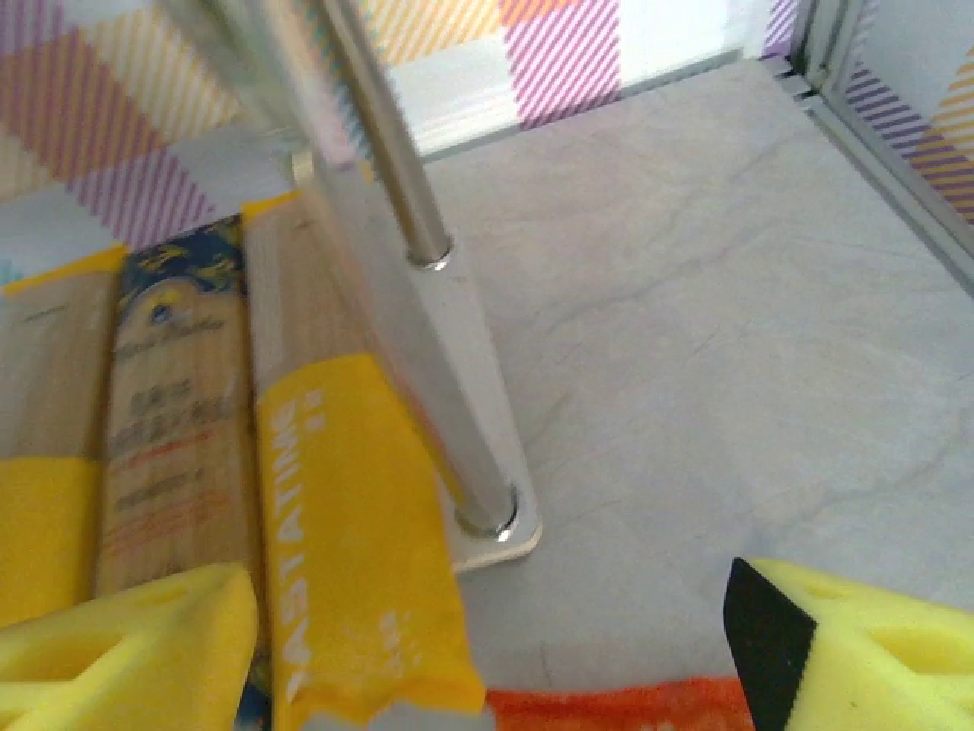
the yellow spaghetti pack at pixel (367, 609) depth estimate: 22 cm
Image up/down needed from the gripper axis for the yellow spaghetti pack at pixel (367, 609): Down
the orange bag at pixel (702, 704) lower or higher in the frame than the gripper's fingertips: Lower
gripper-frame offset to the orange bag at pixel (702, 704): Right 9 cm, down 16 cm, forward 9 cm
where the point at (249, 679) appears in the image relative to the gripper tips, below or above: Below
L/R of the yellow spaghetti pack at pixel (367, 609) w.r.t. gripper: Left
